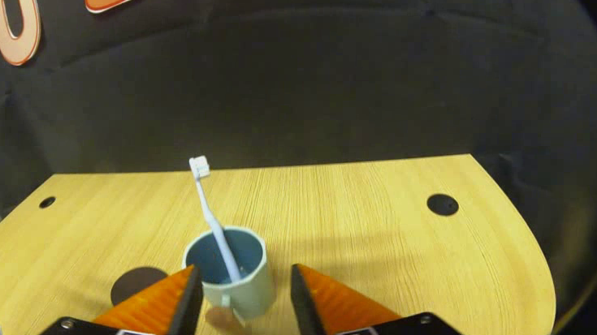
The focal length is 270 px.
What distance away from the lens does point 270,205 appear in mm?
371

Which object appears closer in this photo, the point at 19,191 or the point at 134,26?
the point at 134,26

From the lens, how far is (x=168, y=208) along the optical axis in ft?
1.241

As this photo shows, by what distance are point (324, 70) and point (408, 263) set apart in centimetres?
29.3

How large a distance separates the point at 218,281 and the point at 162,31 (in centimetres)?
37.1

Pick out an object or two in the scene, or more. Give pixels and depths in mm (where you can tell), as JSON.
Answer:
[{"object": "toothbrush", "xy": [212, 216]}, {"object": "cup", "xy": [252, 295], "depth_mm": 186}, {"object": "coaster", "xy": [136, 284], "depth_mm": 245}]

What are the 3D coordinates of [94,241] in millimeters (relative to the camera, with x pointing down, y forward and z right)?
(141, 303, -313)

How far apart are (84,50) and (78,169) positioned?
35.8 centimetres

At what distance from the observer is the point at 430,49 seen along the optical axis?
300mm

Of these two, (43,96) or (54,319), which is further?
(43,96)

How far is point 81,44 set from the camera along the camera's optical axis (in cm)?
26.9

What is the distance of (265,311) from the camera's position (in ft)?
0.728

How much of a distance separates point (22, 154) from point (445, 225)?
2.928 ft

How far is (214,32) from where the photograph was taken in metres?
0.291

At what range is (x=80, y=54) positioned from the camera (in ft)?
0.928

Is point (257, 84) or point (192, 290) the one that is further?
point (257, 84)

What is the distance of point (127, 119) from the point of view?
15.05 inches

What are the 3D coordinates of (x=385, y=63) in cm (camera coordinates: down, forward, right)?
(-15.9, 32.3, 12.8)
